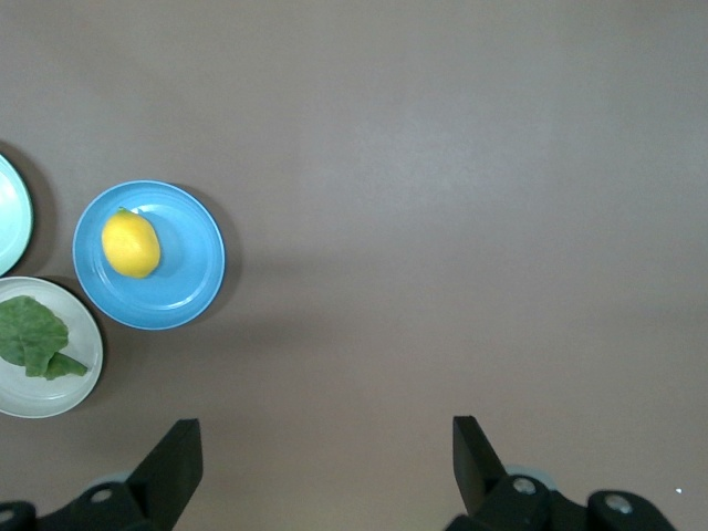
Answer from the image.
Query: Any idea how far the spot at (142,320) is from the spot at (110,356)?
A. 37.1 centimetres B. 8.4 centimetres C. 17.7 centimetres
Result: B.
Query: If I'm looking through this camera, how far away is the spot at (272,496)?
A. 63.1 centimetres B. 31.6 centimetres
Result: A.
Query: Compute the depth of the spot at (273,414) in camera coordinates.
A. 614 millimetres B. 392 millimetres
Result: A.
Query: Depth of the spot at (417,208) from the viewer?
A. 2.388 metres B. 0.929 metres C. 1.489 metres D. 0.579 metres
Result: D.
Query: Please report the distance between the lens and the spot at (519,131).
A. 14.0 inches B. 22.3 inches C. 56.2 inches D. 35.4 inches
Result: B.
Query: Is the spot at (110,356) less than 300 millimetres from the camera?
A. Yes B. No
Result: B.
